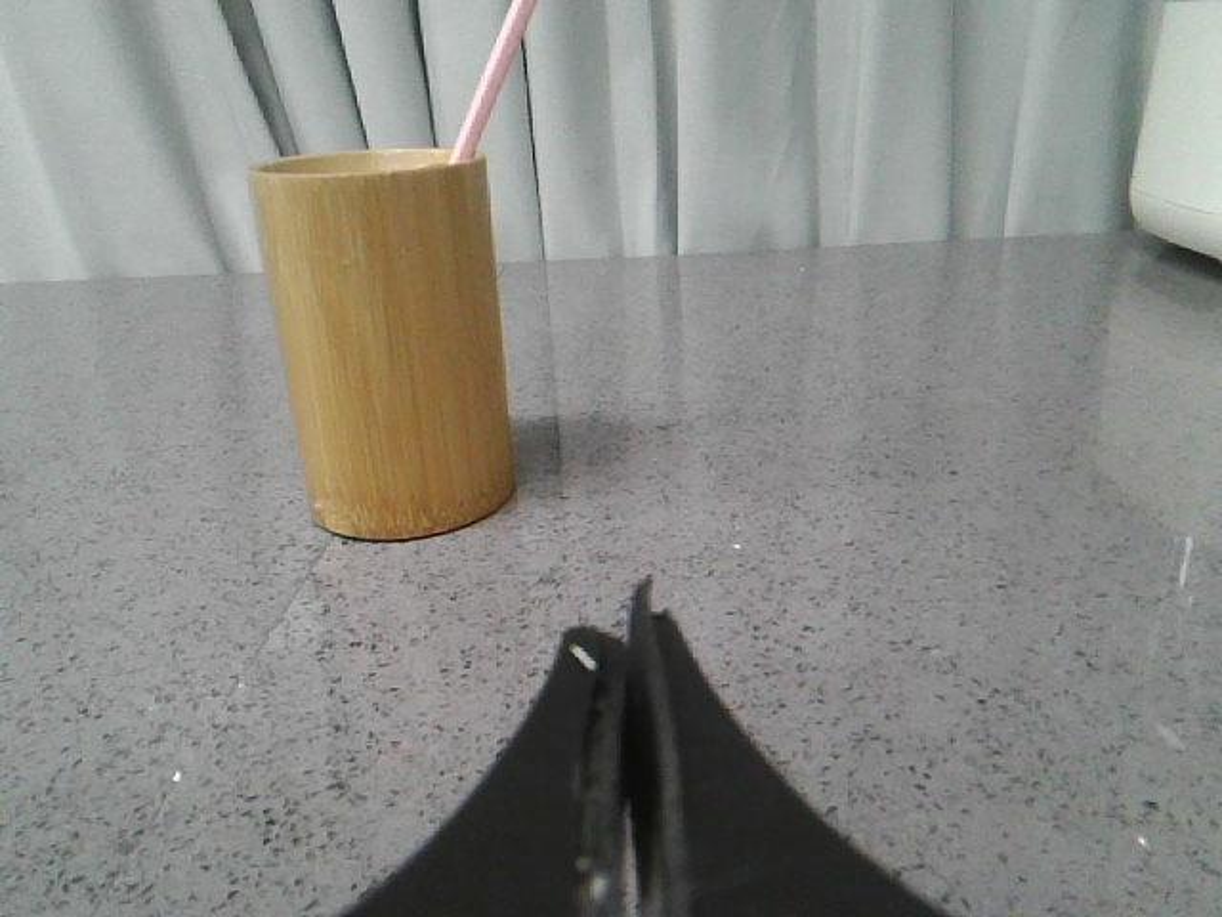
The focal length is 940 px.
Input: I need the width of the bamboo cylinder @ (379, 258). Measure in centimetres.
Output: 7.6
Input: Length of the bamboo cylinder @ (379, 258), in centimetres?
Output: 14.9
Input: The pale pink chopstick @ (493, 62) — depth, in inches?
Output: 13.1
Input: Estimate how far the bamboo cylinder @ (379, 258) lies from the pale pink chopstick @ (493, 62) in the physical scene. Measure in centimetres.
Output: 8.6
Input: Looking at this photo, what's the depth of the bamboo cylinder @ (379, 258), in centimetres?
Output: 30.5
